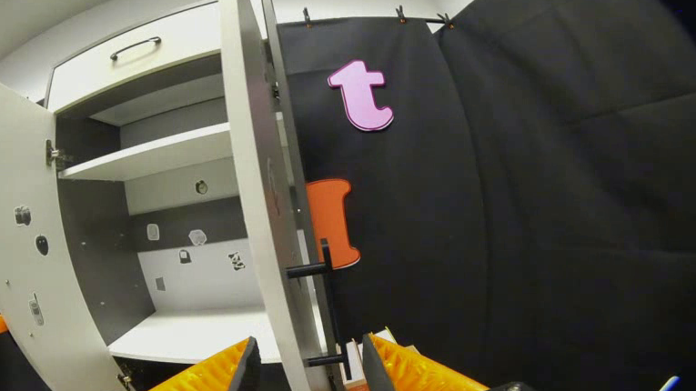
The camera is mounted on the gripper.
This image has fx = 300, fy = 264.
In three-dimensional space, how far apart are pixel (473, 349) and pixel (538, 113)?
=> 0.954 meters
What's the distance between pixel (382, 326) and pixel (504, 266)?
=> 0.479 meters
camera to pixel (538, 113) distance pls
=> 0.727 meters
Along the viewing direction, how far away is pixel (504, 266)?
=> 0.885 meters
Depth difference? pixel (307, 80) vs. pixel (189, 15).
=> 0.470 meters
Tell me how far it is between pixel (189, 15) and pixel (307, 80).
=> 0.502 meters
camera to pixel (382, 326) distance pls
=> 0.872 meters
